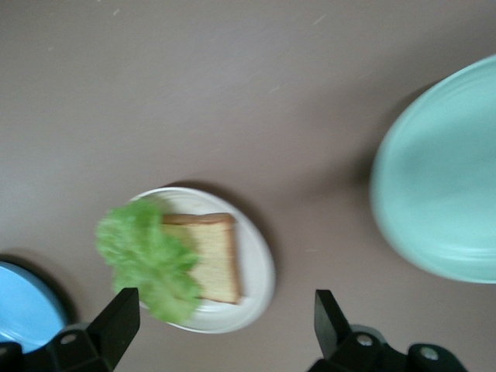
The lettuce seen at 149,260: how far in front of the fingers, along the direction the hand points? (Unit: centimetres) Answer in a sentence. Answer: In the pointing direction, the distance still to close between the jaws and the lettuce seen at 149,260 is 17.8 centimeters.
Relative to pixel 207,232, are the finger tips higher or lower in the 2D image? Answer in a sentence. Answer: The finger tips are lower in the 2D image.
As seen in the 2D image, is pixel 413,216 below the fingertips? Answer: No.
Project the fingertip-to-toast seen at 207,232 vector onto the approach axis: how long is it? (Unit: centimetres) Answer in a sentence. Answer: For the fingertips to be even with the toast seen at 207,232, the arm must advance 16.6 centimeters.
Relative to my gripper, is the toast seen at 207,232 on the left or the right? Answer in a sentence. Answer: For alignment with the toast seen at 207,232, the direction of travel is left.
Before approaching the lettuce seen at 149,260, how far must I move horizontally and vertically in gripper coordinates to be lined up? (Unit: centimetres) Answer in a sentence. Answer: The alignment correction needed for the lettuce seen at 149,260 in gripper coordinates is 10.4 centimeters to the left and 4.5 centimeters down.
